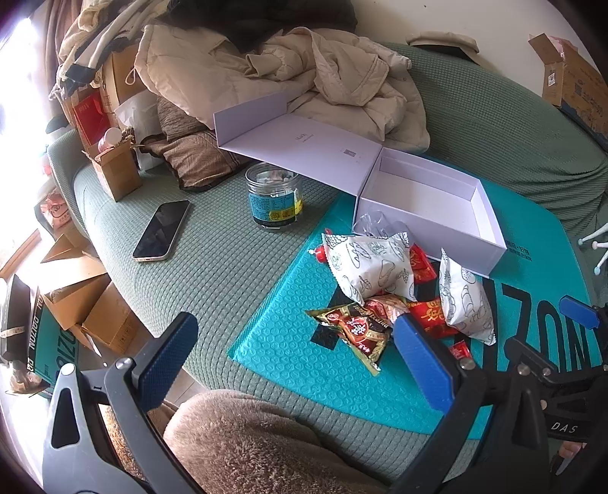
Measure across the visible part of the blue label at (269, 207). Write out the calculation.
Real size ~ 6.1 cm
Opposite edges: (250, 208), (294, 206)
Size in pixels = sqrt((294 - 250)**2 + (208 - 206)**2) = 44 px
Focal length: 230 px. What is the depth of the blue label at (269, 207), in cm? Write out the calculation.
Distance = focal length * real size / size in pixels = 230 * 6.1 / 44 = 31.9 cm
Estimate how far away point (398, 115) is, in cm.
46.6
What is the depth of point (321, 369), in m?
0.19
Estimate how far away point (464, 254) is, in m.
0.26
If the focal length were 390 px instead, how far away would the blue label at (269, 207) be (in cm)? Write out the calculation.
Distance = focal length * real size / size in pixels = 390 * 6.1 / 44 = 54.1 cm
